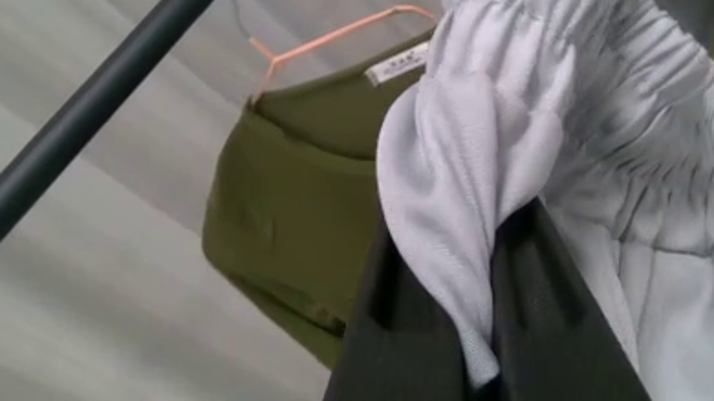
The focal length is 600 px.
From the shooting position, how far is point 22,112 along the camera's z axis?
0.853 m

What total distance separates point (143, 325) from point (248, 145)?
578 mm

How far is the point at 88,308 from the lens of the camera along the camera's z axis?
91.1 centimetres

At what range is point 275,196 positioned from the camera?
50.8 centimetres

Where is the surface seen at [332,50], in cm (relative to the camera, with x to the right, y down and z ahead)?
(-4.4, -27.6, 108.4)

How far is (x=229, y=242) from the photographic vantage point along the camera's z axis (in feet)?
1.808

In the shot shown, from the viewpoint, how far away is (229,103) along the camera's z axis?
39.05 inches

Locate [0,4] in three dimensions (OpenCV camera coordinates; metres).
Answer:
(-0.493, -0.273, 0.838)

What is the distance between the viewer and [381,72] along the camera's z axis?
0.427 meters

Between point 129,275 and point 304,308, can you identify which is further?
point 129,275

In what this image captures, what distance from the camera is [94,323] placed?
91.5cm

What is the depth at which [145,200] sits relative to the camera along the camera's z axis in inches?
36.98

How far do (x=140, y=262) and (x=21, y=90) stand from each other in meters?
0.299

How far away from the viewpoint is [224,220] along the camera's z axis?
536mm

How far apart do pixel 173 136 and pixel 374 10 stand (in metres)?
0.453

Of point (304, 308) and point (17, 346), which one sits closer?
point (304, 308)

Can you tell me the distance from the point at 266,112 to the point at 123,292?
1.921 ft

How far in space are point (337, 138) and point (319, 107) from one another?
0.098ft

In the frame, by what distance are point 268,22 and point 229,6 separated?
0.233 ft

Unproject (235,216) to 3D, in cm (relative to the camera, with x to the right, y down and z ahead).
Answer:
(-10.5, 1.4, 53.1)
